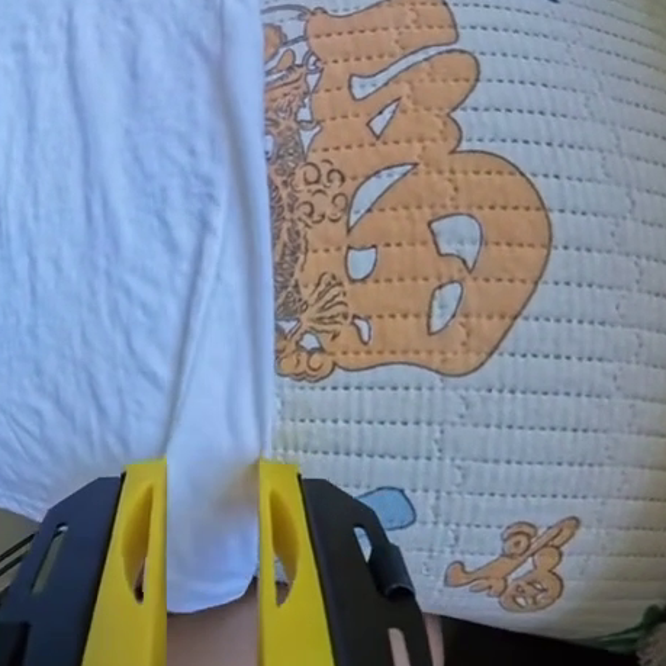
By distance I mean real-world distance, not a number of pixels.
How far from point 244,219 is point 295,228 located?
0.064ft

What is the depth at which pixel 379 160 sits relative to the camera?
14.7cm

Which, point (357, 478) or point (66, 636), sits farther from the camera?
point (357, 478)

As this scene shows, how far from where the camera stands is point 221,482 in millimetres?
157

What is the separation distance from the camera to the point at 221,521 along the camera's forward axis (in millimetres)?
160

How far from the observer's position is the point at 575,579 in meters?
0.140

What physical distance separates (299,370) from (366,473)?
0.046m

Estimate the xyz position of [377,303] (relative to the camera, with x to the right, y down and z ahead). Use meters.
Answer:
(0.016, -0.010, 0.147)

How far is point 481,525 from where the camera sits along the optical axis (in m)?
0.142

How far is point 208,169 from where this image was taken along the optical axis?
15.5 cm

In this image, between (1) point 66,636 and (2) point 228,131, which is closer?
(1) point 66,636

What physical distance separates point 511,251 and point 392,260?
0.136 feet

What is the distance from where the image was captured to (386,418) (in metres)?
0.147

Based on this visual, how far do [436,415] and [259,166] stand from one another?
0.110 metres

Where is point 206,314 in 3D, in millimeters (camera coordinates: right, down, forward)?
(-48, -9, 156)

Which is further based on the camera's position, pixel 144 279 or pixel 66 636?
pixel 144 279

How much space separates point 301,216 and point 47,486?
0.195 m

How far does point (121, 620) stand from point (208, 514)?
0.115 m

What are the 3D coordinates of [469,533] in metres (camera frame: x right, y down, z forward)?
(0.056, 0.071, 0.143)

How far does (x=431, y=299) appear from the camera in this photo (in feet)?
0.475

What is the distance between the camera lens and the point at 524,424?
0.460 ft
